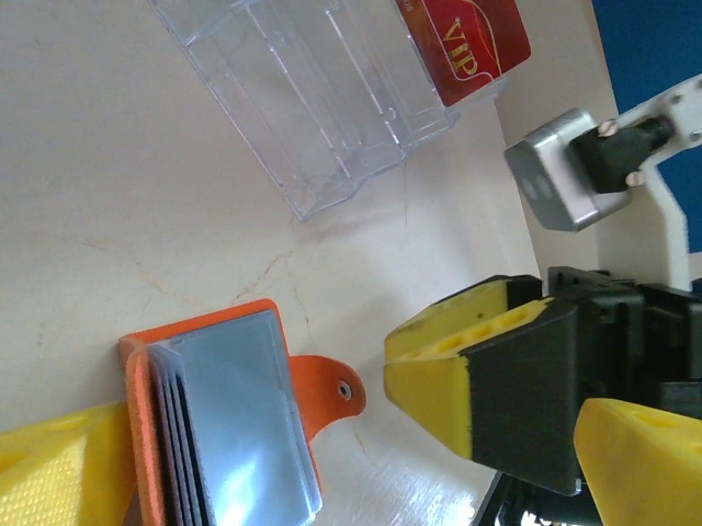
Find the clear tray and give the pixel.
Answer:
(319, 110)

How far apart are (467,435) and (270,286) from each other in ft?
0.366

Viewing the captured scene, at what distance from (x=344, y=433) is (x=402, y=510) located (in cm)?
7.2

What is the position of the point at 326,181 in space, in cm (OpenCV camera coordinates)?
(-1.5, -4.8, 25.5)

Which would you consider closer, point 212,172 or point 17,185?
point 17,185

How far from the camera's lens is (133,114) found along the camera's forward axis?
16.7 centimetres

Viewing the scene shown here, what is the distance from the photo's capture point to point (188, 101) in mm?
189

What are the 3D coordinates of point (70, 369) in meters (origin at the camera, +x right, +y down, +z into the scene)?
(-0.089, 0.034, 0.135)

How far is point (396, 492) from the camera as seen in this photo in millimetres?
254

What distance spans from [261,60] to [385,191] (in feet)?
0.391

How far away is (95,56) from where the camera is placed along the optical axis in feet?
0.525

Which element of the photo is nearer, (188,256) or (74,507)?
(74,507)

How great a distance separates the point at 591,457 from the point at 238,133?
189mm

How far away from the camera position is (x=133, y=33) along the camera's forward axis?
0.569 ft

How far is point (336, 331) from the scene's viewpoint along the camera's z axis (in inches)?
9.33

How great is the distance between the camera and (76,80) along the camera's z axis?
0.153 meters

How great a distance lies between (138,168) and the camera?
0.165 meters

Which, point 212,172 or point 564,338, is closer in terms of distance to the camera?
point 564,338
